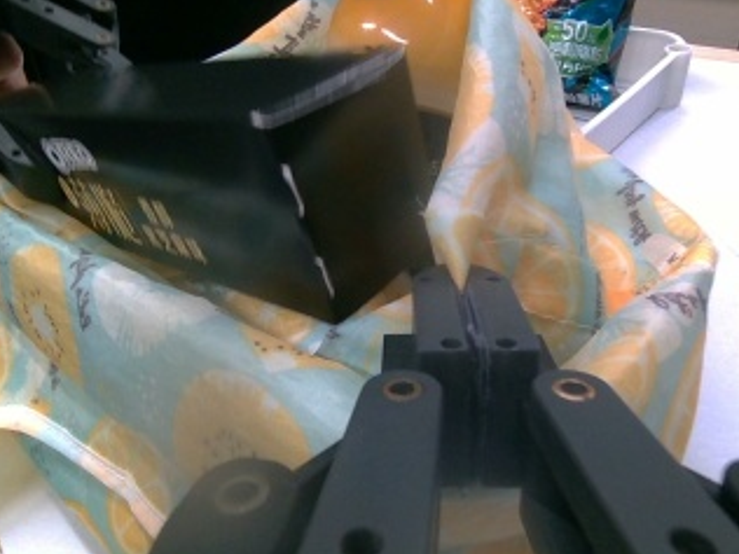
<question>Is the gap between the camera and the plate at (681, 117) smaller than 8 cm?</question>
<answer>I can't tell, because I don't see any plate.</answer>
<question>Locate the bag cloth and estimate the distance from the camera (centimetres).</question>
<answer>(571, 277), 12.1 cm</answer>
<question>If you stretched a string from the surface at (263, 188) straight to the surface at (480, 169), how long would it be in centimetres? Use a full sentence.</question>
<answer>The estimated distance from the surface at (480, 169) to the surface at (263, 188) is 4.5 cm.</answer>
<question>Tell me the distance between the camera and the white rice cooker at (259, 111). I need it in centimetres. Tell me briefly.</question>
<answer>I don't see a white rice cooker.</answer>
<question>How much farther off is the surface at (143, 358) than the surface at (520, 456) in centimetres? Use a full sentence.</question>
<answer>The surface at (143, 358) sits deeper in the scene than the surface at (520, 456), by 5.3 cm.</answer>
